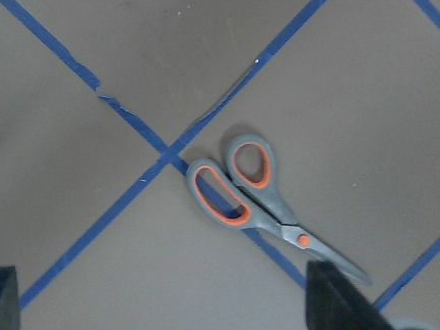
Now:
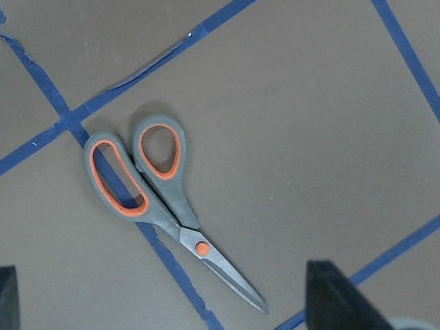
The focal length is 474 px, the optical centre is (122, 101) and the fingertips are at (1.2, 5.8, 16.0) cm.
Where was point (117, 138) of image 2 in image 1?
[213, 161]
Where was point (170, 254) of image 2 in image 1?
[276, 250]
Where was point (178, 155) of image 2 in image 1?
[267, 165]
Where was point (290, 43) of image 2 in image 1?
[346, 49]
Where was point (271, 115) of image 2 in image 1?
[341, 114]
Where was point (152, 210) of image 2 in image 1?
[254, 216]
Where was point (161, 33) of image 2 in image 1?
[232, 65]
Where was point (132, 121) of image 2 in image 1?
[222, 144]
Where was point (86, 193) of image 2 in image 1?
[195, 213]
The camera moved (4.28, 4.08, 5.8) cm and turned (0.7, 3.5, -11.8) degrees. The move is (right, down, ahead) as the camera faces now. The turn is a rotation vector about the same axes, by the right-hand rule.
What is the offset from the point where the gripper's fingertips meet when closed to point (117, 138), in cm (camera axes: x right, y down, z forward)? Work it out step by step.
Same point in image 1: (213, 161)
Lens distortion: small
Corrected for the turn = (213, 161) rotated by (-0.7, -3.5, 11.8) degrees = (169, 181)
Parallax in x = 169 - 117 = 52 px
Pixels from centre = 169 - 122 = 47 px
Depth = (focal length * move right - pixels from centre * move ahead) / parallax = (474 * 4.28 - 47 * 5.8) / 52 = (2028.72 - 272.6) / 52 = 1756.12 / 52 = 33.8 cm
Right of the camera = (x - centre x) * depth / focal length = (117 - 122) * 33.8 / 474 = -0.4 cm
Down from the camera = (y - centre y) * depth / focal length = (138 - 101) * 33.8 / 474 = 2.6 cm
Offset = (right, down, depth) - fingertips = (-0.4, 2.6, 33.8) - (1.2, 5.8, 16.0) = (-1.6, -3.2, 17.8) cm
Between the fingers? no
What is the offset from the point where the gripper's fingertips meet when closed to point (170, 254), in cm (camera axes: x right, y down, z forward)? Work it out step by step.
Same point in image 1: (276, 250)
Lens distortion: small
Corrected for the turn = (276, 250) rotated by (-0.7, -3.5, 11.8) degrees = (212, 279)
Parallax in x = 212 - 170 = 42 px
Pixels from centre = 212 - 122 = 90 px
Depth = (focal length * move right - pixels from centre * move ahead) / parallax = (474 * 4.28 - 90 * 5.8) / 42 = (2028.72 - 522) / 42 = 1506.72 / 42 = 35.9 cm
Right of the camera = (x - centre x) * depth / focal length = (170 - 122) * 35.9 / 474 = 3.6 cm
Down from the camera = (y - centre y) * depth / focal length = (254 - 101) * 35.9 / 474 = 11.6 cm
Offset = (right, down, depth) - fingertips = (3.6, 11.6, 35.9) - (1.2, 5.8, 16.0) = (2.4, 5.8, 19.9) cm
Between the fingers? no
